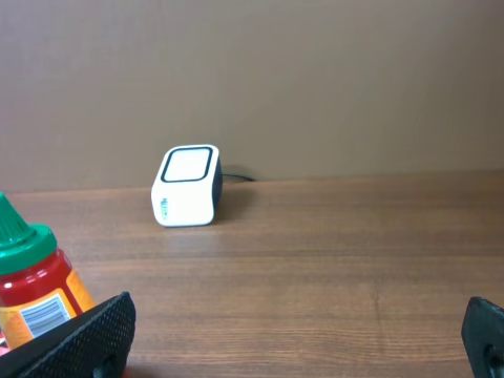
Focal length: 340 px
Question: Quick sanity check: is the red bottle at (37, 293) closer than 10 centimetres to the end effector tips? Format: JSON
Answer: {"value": false}

